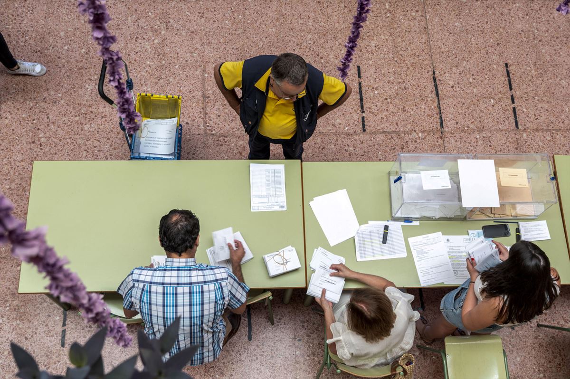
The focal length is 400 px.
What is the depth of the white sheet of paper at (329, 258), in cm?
239.5
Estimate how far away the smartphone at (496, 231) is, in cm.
251.8
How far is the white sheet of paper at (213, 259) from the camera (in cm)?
233.6
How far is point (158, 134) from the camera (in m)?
2.74
